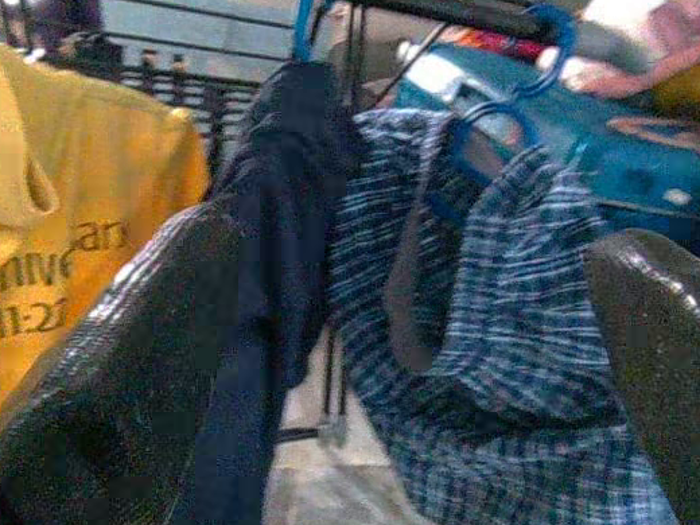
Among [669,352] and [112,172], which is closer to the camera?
[669,352]

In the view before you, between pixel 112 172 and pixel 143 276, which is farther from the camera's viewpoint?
pixel 112 172

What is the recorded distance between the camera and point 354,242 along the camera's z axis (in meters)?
0.422

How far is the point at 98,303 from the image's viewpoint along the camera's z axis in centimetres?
7.2

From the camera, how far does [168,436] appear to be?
7.5 cm

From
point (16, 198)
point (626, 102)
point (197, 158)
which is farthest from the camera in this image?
point (626, 102)

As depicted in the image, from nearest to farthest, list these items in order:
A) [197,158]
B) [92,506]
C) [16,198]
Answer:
[92,506] → [16,198] → [197,158]

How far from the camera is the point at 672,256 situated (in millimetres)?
83

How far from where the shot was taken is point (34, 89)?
11.02 inches

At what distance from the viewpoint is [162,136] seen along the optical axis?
1.254ft

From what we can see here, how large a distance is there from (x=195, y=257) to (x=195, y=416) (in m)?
0.023

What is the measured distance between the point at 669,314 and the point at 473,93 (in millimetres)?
953

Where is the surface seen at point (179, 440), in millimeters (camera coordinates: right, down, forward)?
(-23, 25, 78)

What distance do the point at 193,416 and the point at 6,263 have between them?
0.923ft

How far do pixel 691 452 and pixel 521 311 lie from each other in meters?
0.289

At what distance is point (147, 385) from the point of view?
2.71 inches

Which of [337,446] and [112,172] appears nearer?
[112,172]

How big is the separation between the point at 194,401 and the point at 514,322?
12.04 inches

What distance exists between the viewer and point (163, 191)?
0.390m

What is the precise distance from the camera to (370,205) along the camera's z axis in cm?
41.9

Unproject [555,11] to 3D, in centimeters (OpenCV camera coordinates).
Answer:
(14.8, -18.2, 38.4)

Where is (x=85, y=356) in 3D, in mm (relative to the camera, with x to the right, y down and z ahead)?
(-30, 11, 64)

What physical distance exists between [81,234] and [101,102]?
0.081 meters
